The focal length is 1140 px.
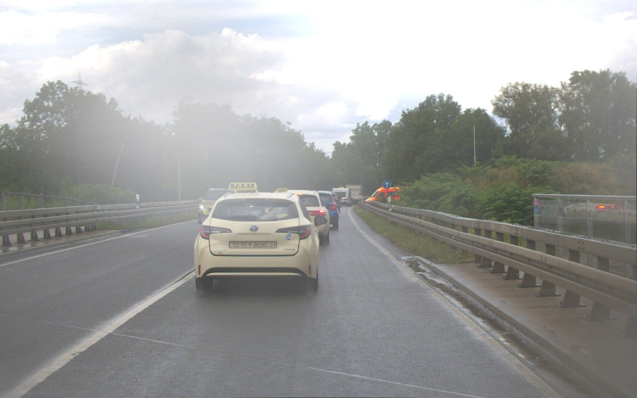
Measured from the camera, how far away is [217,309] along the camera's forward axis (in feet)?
46.1

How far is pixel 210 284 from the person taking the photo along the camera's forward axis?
606 inches

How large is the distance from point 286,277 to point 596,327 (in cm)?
495

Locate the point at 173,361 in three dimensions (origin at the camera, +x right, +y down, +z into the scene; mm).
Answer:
(-1225, 1418, 9737)

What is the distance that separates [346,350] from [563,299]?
4.55 metres

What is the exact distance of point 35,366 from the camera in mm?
9375

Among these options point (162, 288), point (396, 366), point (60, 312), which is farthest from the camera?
point (162, 288)

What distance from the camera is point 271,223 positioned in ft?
50.1

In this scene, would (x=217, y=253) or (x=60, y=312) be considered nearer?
(x=60, y=312)

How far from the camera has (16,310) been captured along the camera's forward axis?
13.7m

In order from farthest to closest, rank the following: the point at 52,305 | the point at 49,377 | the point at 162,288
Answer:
the point at 162,288 → the point at 52,305 → the point at 49,377

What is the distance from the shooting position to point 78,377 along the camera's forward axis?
886 cm

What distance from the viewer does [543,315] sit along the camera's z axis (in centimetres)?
1266

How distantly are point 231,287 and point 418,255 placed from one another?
10682 millimetres

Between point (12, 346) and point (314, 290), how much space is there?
19.0ft

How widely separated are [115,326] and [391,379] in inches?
157

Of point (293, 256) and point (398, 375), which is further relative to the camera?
point (293, 256)

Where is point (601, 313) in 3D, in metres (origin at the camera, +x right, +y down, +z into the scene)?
(3.00, 1.24, 11.97)

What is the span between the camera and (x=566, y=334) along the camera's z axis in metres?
11.0

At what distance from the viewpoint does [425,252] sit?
88.6 feet

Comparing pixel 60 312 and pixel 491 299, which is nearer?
pixel 60 312

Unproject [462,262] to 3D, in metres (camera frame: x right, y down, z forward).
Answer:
(2.82, 1.28, 21.88)

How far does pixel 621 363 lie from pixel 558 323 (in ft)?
7.80
